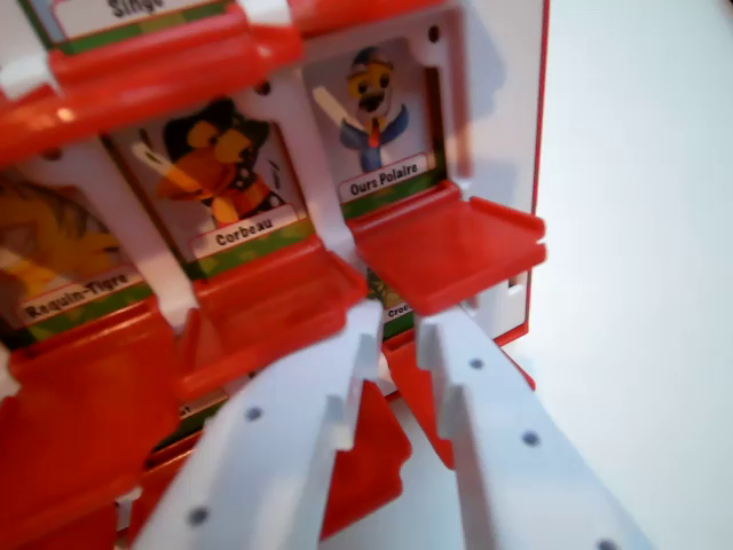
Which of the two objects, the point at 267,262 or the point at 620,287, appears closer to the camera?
the point at 267,262

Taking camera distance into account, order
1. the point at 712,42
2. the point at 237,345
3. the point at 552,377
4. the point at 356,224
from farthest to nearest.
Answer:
the point at 712,42, the point at 552,377, the point at 356,224, the point at 237,345

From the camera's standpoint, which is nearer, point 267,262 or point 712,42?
point 267,262

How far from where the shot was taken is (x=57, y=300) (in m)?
0.071

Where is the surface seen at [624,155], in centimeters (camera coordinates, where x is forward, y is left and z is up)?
(14.9, -9.5, 4.1)

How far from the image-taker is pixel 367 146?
0.080 meters

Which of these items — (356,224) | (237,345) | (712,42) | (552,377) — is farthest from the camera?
(712,42)

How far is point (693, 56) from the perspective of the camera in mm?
163

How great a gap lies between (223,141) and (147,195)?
1.6 cm

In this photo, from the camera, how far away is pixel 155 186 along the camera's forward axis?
2.66 inches

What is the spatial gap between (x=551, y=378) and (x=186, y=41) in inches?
5.16

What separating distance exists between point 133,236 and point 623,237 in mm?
151

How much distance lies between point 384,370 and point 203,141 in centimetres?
6.9

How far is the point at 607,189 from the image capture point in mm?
146

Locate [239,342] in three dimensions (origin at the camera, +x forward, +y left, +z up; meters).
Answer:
(0.061, 0.020, -0.012)

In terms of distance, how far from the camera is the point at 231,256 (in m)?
0.080

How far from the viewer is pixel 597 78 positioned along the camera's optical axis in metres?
0.154

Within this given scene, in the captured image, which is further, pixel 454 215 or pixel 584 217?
pixel 584 217

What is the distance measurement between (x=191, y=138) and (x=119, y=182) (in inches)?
0.52

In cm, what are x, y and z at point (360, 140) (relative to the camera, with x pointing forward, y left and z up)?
(7.8, 0.2, 2.4)

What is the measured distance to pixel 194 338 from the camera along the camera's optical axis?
64mm

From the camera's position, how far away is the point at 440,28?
0.068 metres

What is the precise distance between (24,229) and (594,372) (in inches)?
5.97
